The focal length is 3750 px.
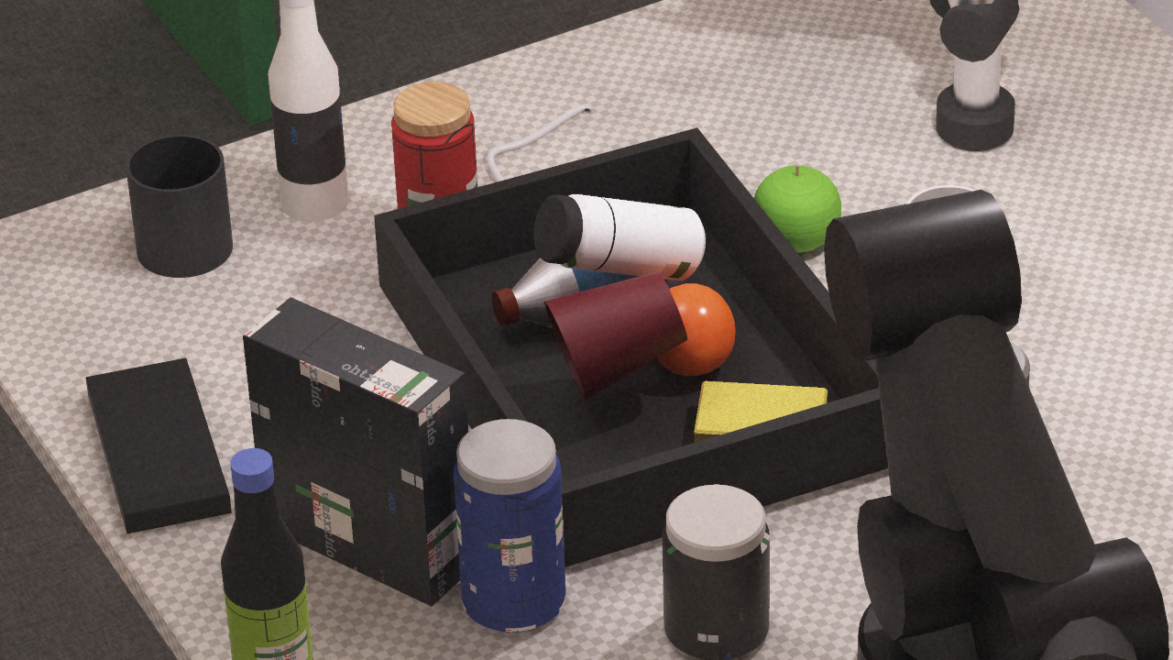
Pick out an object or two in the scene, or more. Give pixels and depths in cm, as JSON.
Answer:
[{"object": "bottle", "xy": [263, 570], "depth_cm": 270.7}, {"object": "jar", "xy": [433, 143], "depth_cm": 315.6}]

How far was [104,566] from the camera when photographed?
409.8 centimetres

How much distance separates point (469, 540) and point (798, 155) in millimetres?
675

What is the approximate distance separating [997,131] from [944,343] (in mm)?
710

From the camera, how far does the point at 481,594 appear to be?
2846mm

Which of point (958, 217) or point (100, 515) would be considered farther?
point (100, 515)

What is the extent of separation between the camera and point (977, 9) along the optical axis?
3263mm

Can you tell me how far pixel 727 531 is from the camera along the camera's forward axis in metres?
2.78

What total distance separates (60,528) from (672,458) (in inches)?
55.32

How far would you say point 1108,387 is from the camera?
10.109 feet

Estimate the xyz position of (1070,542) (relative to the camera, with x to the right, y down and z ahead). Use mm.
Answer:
(344, 151, 2669)

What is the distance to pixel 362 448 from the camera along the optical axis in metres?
2.84

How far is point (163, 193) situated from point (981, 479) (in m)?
0.85

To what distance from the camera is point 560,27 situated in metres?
4.91

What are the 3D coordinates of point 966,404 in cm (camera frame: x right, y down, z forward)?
(26.9, 5.3, 266.0)

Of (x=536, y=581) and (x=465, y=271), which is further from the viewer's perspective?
(x=465, y=271)

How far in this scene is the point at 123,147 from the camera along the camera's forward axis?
472.2 centimetres

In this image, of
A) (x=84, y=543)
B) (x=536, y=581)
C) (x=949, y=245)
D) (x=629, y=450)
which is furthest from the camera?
(x=84, y=543)
